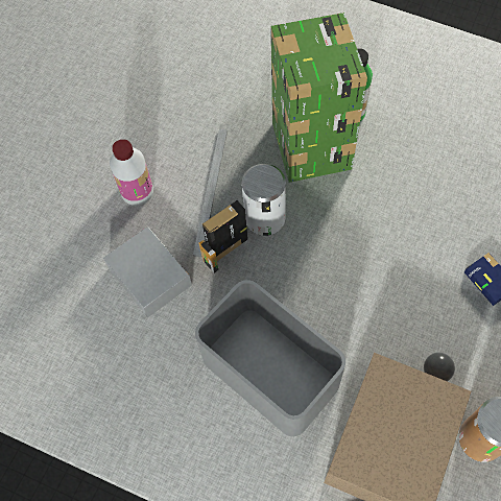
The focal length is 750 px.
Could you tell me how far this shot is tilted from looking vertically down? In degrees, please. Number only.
25
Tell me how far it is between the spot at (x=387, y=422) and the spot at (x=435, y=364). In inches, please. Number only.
5.1
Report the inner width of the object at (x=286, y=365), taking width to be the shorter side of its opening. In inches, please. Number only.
4.2
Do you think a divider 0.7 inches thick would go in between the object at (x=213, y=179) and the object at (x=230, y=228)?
no
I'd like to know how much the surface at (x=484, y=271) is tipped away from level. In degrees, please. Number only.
0
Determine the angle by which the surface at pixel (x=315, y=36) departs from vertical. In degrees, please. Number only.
90
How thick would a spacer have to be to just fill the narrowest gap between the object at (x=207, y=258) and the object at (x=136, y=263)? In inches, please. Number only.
1.5
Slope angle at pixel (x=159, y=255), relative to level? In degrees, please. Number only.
0
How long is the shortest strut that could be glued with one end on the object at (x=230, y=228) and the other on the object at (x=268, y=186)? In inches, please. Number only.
0.5
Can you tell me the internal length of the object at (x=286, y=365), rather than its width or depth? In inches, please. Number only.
7.2
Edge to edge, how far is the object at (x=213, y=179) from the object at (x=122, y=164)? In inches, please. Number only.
3.5
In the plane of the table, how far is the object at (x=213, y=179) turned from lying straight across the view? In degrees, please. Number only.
81
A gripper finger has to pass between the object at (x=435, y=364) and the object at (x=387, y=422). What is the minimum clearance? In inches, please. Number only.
0.6
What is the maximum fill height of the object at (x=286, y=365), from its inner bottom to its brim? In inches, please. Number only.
4.3
